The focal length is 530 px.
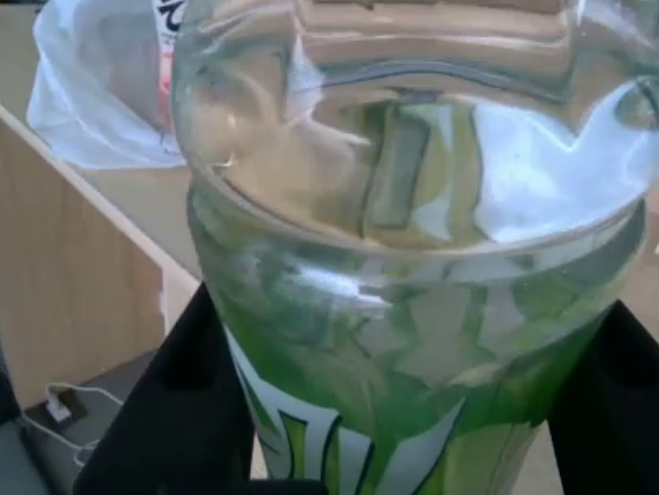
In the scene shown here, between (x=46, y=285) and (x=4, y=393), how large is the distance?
1.346ft

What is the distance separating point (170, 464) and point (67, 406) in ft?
5.122

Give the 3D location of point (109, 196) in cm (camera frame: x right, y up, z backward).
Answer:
(-19.9, 4.7, -49.9)

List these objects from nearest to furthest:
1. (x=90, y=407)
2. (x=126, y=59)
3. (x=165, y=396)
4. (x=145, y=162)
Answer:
(x=165, y=396) → (x=145, y=162) → (x=126, y=59) → (x=90, y=407)

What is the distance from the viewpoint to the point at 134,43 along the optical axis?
2.151ft

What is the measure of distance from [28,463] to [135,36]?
1.126 meters

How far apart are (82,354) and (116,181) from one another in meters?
1.051

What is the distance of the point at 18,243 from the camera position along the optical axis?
116.6cm

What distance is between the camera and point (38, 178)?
3.698ft

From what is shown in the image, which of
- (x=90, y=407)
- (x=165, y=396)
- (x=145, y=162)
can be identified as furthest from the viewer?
(x=90, y=407)

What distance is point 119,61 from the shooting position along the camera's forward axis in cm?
64.9

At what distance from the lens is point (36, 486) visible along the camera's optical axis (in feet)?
4.146

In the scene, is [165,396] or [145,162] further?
[145,162]

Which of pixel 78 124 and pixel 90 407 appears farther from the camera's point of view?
pixel 90 407

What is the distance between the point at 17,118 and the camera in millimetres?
611

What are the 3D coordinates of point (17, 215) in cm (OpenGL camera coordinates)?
(-64.3, 6.5, -113.9)

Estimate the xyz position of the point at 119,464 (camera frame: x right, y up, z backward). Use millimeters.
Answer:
(-27, -29, -72)

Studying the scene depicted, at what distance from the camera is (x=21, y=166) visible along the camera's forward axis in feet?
3.542

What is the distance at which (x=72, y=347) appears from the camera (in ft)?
4.561

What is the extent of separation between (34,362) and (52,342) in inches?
2.66

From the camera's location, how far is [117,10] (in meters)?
0.610

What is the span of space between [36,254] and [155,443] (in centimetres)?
127.3
